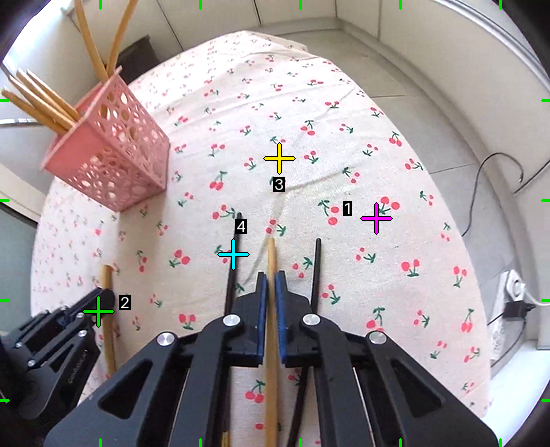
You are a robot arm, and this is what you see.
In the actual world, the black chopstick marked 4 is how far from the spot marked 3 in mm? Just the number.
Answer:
80
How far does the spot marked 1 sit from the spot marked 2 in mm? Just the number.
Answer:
221
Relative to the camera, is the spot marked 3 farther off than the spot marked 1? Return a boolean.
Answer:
true
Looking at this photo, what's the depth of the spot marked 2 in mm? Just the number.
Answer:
118
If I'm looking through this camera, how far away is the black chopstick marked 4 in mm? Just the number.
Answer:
136
